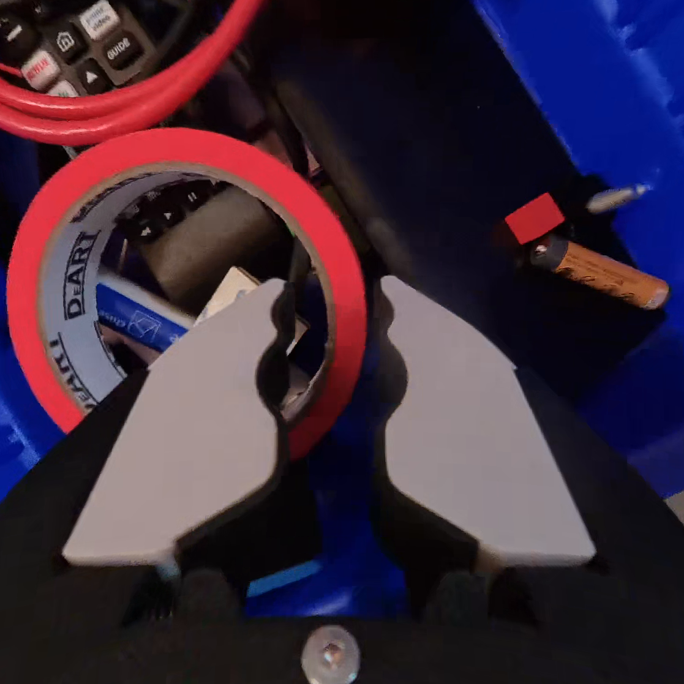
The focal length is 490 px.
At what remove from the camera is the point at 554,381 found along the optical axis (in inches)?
6.19

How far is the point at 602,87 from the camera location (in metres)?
0.124

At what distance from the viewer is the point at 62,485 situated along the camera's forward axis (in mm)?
73

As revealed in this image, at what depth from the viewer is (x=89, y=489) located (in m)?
0.072

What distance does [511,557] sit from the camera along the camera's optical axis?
6.4 cm

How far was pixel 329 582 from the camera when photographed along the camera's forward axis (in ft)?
0.480

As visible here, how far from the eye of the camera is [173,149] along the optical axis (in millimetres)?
118

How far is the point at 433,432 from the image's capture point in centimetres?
8.1

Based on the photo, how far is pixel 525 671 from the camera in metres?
0.051

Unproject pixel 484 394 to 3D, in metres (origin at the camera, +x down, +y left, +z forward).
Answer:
(0.009, -0.025, 0.089)

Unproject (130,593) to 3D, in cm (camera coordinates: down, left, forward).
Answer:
(3.0, 2.5, 6.0)

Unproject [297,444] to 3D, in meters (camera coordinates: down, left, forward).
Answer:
(0.027, 0.012, 0.136)
